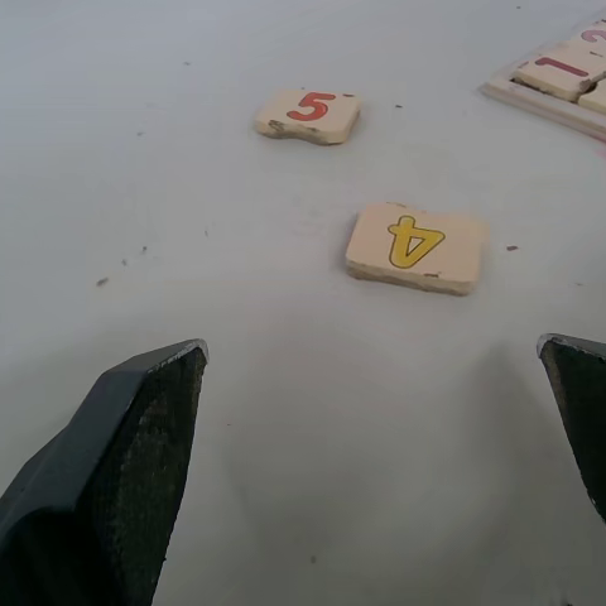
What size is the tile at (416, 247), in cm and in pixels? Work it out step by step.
True size ≈ 3.5 cm
Opposite edges: (351, 237), (479, 258)
Size in pixels = √((479 − 351)² + (258 − 237)²) = 130 px
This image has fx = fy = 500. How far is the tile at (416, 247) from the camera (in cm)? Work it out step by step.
Distance = focal length × true size / size in pixels = 500 × 3.5 / 130 = 13.5 cm
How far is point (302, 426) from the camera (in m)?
0.106
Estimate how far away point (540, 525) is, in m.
0.091
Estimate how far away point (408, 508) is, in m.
0.095
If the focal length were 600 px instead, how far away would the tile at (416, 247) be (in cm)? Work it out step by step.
Distance = focal length × true size / size in pixels = 600 × 3.5 / 130 = 16.2 cm
